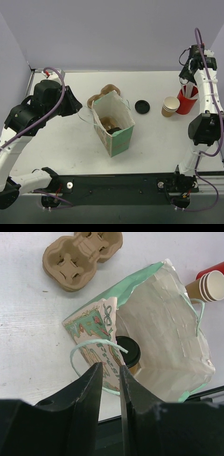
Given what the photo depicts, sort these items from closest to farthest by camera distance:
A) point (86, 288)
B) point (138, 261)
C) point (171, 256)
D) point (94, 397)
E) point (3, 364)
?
point (94, 397) < point (3, 364) < point (86, 288) < point (138, 261) < point (171, 256)

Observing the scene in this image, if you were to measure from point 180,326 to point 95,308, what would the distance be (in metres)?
0.16

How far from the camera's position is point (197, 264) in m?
0.67

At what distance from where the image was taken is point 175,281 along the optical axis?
28.9 cm

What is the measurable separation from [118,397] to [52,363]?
206 millimetres

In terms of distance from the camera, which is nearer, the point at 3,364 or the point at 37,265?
the point at 3,364

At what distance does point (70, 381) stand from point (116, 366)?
19.6 cm

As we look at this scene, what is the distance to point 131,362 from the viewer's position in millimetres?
398

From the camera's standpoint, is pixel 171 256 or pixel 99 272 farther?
pixel 171 256

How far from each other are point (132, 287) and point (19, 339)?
300 mm

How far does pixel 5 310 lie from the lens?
415 millimetres

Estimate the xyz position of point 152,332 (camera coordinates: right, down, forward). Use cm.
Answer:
(8.9, -2.5, 40.2)

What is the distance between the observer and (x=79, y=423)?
66 millimetres

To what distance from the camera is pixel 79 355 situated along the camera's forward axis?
48.0 centimetres

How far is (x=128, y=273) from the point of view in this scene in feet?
1.80

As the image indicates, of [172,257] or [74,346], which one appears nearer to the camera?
[74,346]

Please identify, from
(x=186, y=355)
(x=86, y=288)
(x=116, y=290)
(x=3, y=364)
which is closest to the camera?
(x=116, y=290)

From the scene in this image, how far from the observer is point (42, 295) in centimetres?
44.7

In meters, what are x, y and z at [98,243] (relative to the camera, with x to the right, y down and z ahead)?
(-0.036, -0.261, 0.481)

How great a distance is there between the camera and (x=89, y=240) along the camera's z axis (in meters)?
0.43

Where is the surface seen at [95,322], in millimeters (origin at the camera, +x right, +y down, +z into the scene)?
(-26, -34, 305)

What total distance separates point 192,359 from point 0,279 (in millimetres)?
435

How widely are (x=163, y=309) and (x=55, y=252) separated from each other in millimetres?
259
